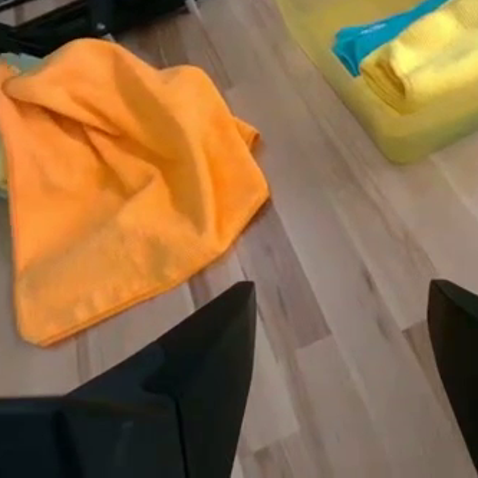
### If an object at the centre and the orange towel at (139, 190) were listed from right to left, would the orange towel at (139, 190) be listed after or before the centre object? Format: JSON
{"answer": "after"}

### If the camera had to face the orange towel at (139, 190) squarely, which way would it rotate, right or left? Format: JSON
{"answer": "left"}

